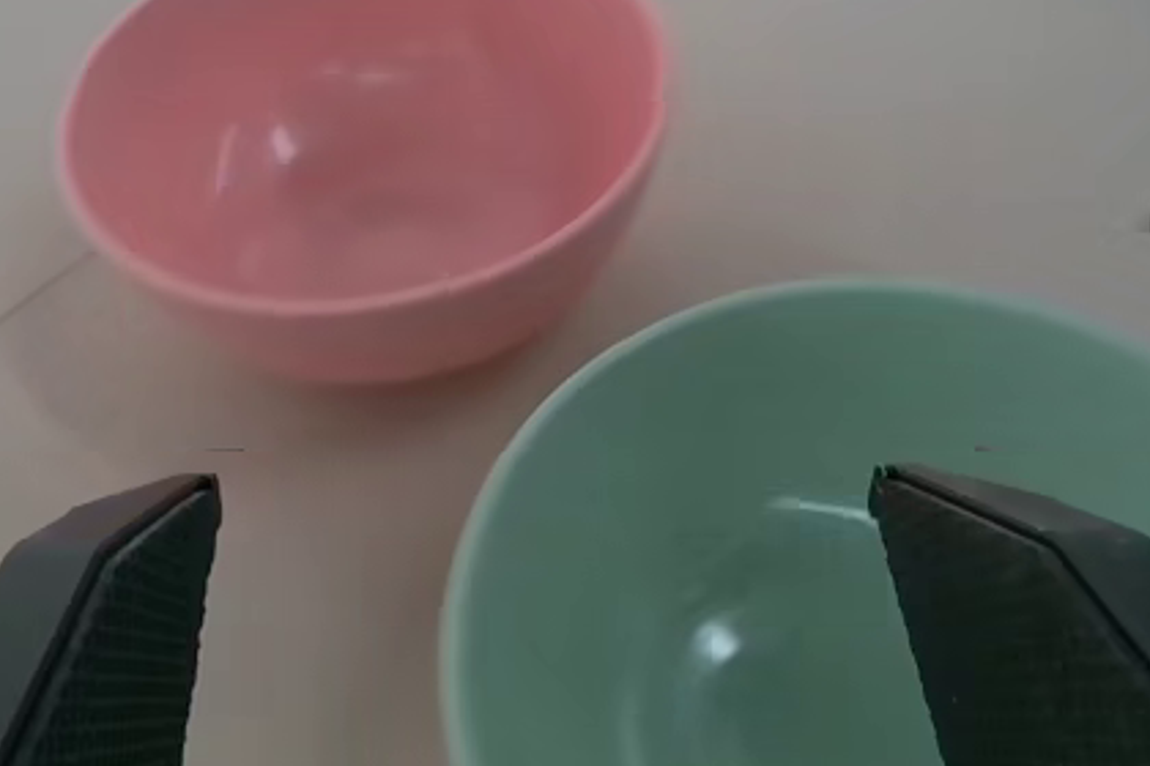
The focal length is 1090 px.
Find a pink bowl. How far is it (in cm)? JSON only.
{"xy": [368, 135], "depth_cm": 29.5}
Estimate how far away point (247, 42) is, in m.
0.28
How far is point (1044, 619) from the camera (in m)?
0.07
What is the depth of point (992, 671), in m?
0.08
